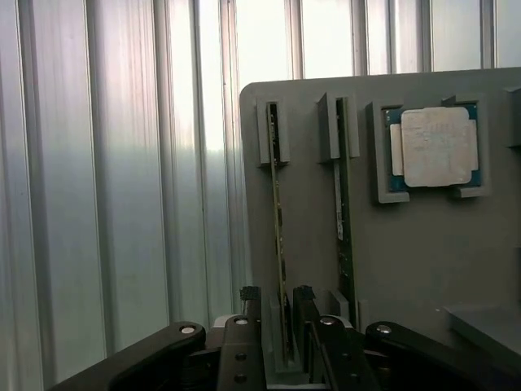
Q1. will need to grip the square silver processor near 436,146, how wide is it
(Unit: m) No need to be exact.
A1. 0.04

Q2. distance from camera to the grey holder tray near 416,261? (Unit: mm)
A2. 189

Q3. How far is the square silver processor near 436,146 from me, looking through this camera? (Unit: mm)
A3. 176

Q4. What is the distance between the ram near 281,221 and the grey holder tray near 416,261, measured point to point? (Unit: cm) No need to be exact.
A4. 9

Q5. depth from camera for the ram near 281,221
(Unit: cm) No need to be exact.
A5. 18

